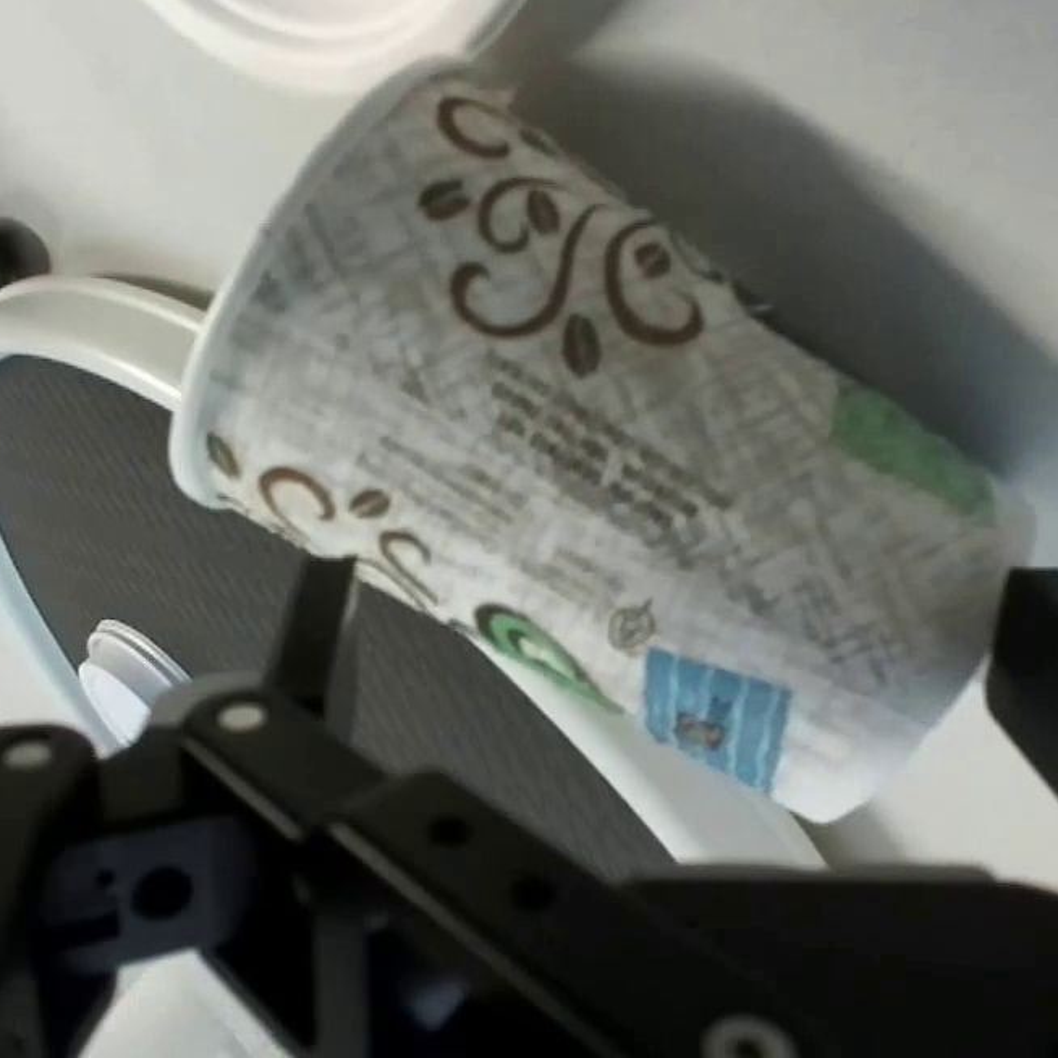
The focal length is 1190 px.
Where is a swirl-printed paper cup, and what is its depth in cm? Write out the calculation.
Location: (500, 408)
Edges: (261, 238), (951, 702)
Span in the image = sqrt((951 - 261)**2 + (702 - 238)**2) = 832 px
Actual span ~ 11.0 cm
Depth = focal length * actual span / span in the image = 1190 * 11.0 / 832 = 15.7 cm
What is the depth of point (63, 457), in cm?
42.2
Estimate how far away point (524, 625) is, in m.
0.170
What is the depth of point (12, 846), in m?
0.095
